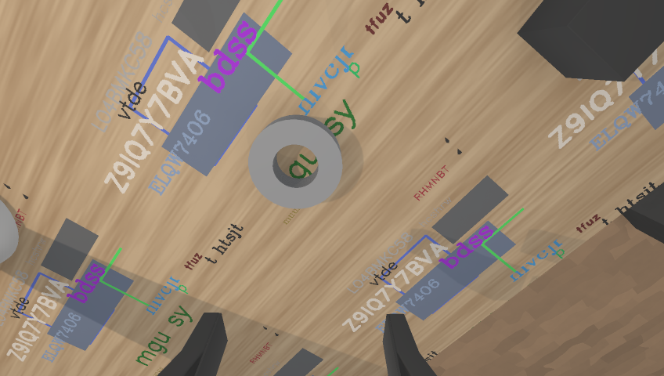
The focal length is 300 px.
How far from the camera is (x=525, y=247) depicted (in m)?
0.262

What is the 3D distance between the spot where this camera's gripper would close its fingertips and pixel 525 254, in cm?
22.8

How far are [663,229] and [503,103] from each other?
118.2 cm

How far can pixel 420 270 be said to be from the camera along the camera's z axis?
0.887 feet

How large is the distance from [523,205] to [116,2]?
1.063 ft

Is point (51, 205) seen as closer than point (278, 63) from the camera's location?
No

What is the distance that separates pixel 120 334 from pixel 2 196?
158 mm

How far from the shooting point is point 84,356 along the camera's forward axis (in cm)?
30.5

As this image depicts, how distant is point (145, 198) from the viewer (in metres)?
0.239

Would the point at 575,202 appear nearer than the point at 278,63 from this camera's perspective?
No

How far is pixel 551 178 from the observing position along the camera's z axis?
0.237m

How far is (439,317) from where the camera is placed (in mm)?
293

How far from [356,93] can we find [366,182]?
6.7 cm

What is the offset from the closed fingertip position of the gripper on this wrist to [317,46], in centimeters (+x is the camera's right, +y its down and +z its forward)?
(0.2, -15.2, 7.0)

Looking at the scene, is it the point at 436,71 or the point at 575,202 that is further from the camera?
the point at 575,202

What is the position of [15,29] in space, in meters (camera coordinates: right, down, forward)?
(-0.202, -0.101, 0.192)

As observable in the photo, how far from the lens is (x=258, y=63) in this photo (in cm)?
20.2

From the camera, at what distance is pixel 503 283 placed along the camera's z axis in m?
0.278

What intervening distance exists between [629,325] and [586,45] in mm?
1839

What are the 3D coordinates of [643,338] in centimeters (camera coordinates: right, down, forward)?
(143.9, 69.3, 139.2)

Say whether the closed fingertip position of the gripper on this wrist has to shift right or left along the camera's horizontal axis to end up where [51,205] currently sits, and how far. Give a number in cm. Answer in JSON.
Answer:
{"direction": "left", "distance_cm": 21.2}

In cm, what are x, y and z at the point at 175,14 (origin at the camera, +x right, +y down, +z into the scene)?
(-9.9, -10.9, 19.0)

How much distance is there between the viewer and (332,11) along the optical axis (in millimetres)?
191

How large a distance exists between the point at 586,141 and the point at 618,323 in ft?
5.578
